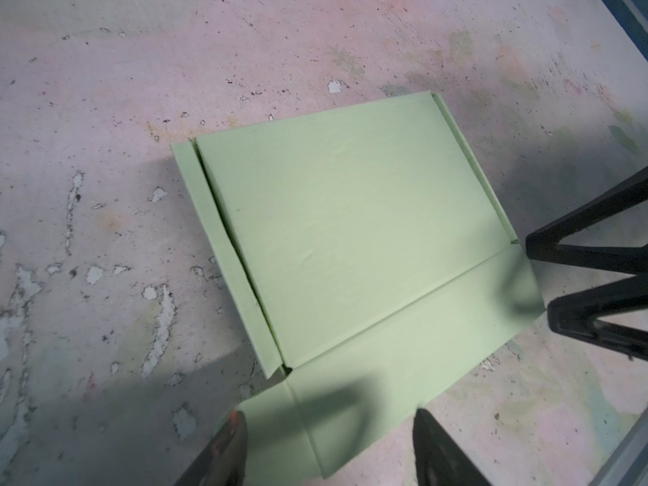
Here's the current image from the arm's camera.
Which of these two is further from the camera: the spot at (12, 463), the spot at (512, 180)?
The spot at (512, 180)
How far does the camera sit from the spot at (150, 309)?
Approx. 133 mm
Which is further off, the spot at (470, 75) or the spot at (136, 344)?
The spot at (470, 75)
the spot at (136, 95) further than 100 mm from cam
Yes
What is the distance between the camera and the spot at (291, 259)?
Approx. 118 mm
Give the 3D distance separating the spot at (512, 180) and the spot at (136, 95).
Approx. 290 mm
